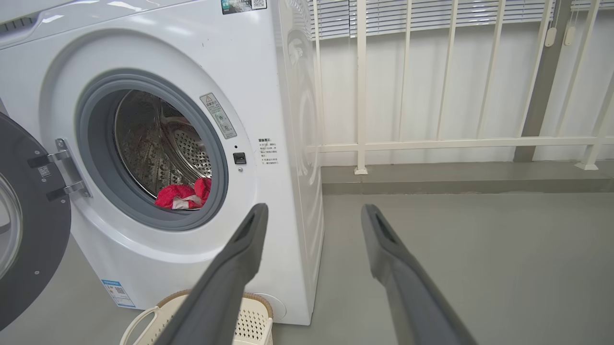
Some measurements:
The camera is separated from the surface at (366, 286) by 74 centimetres.
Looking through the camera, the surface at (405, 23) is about 113 centimetres away.
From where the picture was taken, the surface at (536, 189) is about 113 centimetres away.
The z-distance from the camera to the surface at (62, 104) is 46 centimetres.
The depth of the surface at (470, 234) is 92 centimetres.
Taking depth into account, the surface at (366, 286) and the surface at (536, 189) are 109 centimetres apart.
